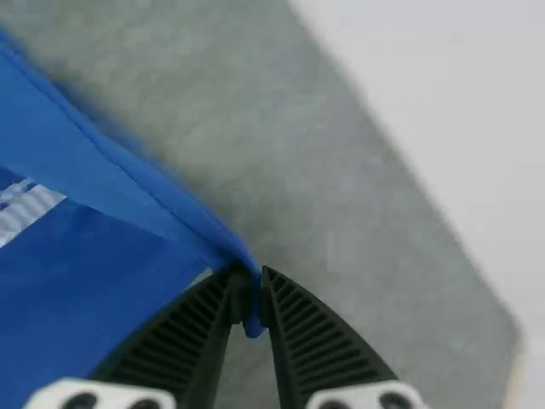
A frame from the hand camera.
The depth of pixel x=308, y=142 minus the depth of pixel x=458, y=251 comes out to -12.6 cm.
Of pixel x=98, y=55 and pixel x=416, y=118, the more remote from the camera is pixel x=416, y=118.
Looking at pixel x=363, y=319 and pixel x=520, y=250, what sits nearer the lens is pixel x=363, y=319.
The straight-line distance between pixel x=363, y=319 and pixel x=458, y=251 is 17.2 cm.
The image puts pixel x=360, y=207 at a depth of 33.0 cm.
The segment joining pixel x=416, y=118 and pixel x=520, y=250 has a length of 18.7 cm.
